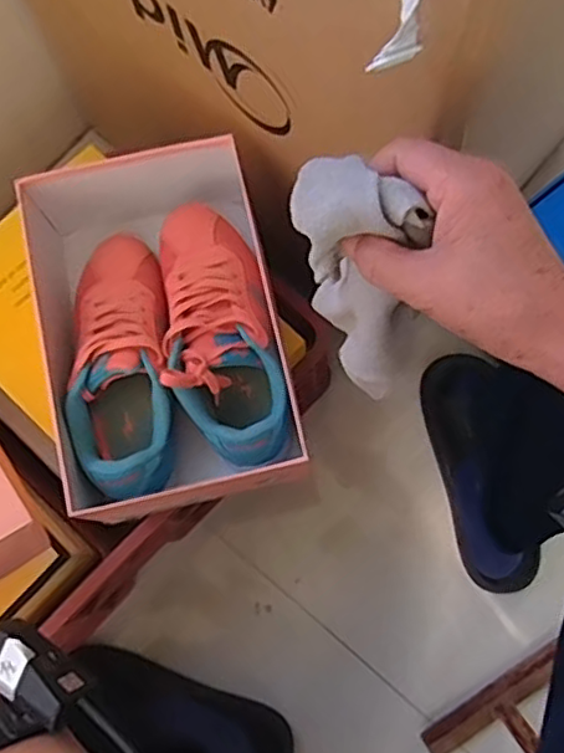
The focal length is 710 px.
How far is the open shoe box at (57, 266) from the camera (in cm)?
60.1
